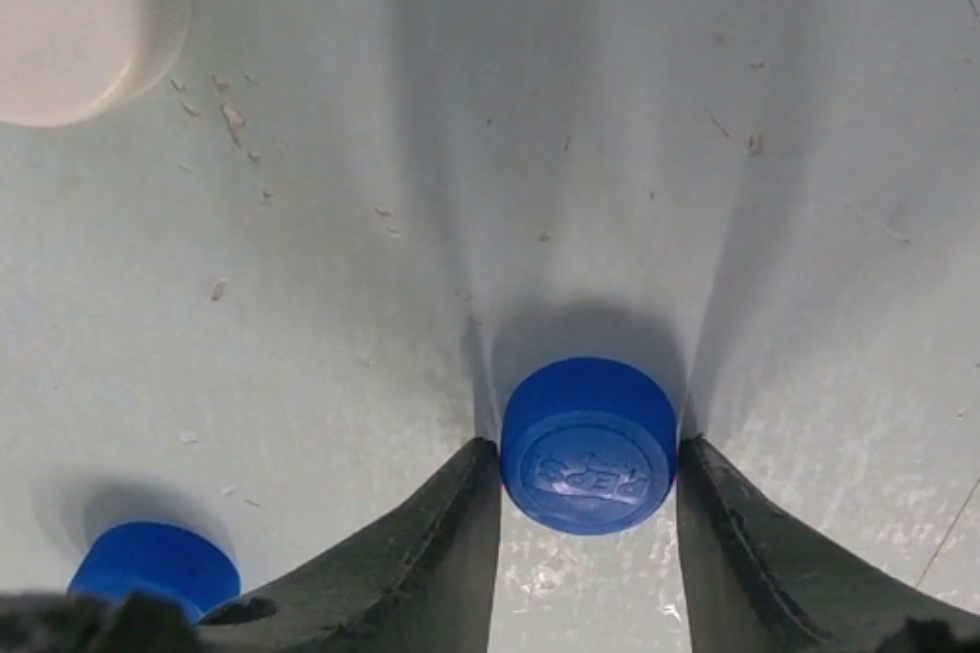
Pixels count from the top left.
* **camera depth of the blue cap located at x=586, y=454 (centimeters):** 13.6
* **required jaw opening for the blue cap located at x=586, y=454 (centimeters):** 2.9
